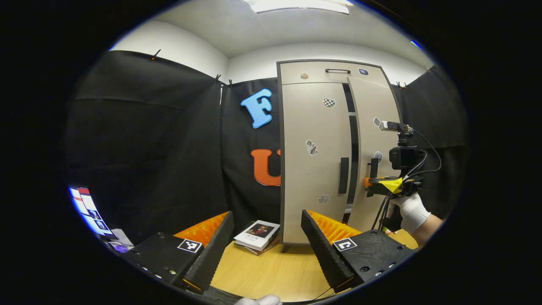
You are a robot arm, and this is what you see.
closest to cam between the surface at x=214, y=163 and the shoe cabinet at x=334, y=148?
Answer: shoe cabinet at x=334, y=148
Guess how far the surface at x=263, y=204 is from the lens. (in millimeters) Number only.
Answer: 987
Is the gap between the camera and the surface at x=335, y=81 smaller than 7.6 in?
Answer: No
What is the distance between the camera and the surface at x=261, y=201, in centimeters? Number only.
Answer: 98.9
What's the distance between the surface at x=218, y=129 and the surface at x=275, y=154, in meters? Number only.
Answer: 0.484
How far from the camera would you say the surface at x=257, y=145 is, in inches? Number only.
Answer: 38.5
